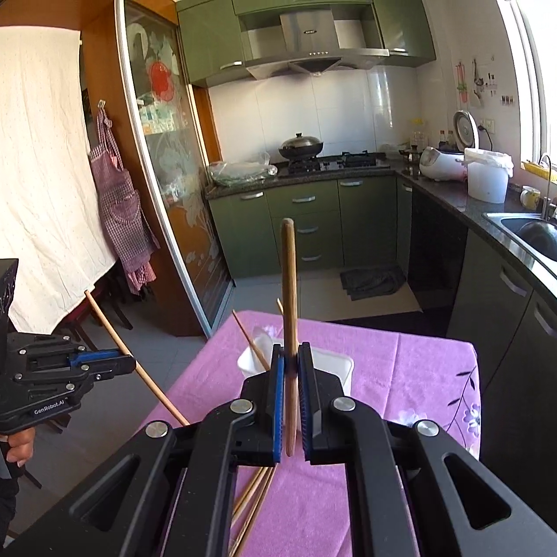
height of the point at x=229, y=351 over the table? Measured up from the table, the point at x=229, y=351 is at 0 millimeters.
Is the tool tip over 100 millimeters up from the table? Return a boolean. True
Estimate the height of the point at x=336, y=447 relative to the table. The point at x=336, y=447 is 346 millimeters above the table.
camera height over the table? The camera is 422 millimeters above the table.
